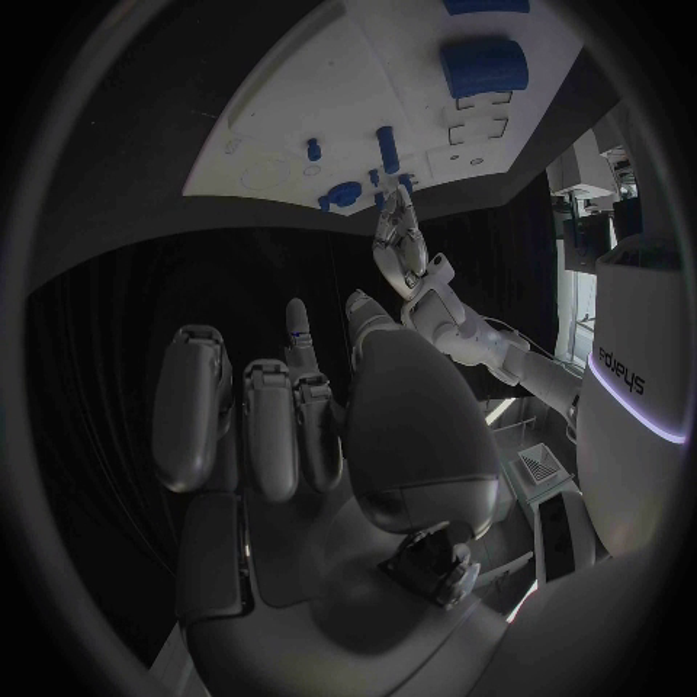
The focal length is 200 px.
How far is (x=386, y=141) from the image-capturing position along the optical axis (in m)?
0.148

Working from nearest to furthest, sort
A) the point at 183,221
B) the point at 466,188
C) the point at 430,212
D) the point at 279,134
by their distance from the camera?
the point at 279,134, the point at 183,221, the point at 466,188, the point at 430,212

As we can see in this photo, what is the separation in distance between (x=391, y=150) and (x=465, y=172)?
231mm

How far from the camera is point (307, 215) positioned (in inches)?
15.75

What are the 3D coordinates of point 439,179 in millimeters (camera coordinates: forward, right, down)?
(297, 184, -259)

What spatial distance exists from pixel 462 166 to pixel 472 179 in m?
0.114

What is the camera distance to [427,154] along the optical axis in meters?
0.214

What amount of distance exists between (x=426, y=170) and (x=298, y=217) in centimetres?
27.4

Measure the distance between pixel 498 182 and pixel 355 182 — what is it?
357 mm

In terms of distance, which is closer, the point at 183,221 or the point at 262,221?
the point at 183,221

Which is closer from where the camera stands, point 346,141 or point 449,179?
point 346,141

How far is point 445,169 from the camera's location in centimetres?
25.3

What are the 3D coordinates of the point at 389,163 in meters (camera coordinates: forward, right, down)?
(0.154, 0.044, -0.142)

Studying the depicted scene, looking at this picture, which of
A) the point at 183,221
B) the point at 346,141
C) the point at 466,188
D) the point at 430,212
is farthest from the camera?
the point at 430,212

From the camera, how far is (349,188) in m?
0.284

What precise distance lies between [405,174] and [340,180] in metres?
0.110

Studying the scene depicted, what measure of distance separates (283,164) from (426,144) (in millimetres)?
186

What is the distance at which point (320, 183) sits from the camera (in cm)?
26.3

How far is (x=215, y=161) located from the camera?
135 mm

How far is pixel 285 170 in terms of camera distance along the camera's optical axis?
202mm

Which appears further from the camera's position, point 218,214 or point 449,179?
point 449,179

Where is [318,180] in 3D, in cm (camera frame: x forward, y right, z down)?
(25.3, -3.8, -20.1)

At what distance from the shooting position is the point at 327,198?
12.27 inches
